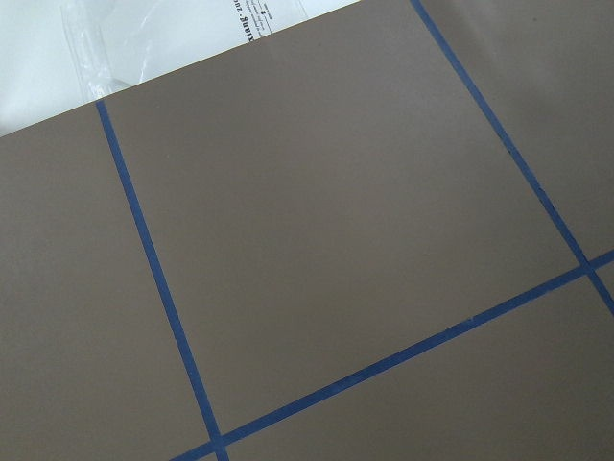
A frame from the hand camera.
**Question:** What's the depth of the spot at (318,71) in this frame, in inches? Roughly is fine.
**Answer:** The depth is 21 inches.

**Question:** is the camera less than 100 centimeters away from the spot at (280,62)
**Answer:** yep

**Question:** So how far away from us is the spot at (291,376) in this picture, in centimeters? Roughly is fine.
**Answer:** Maybe 42 centimeters.

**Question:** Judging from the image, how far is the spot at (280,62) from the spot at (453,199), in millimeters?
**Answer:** It's about 256 millimeters.

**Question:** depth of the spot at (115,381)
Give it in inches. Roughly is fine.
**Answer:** Its depth is about 17 inches.

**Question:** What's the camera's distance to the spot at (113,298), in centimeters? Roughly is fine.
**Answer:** Looks like 45 centimeters.

